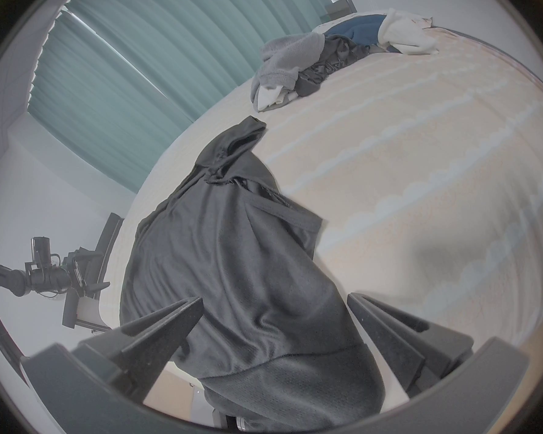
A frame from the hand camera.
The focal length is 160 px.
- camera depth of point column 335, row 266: 0.11 m
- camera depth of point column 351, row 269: 0.10 m
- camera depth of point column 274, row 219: 0.15 m
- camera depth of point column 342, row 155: 0.16 m
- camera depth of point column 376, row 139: 0.14 m
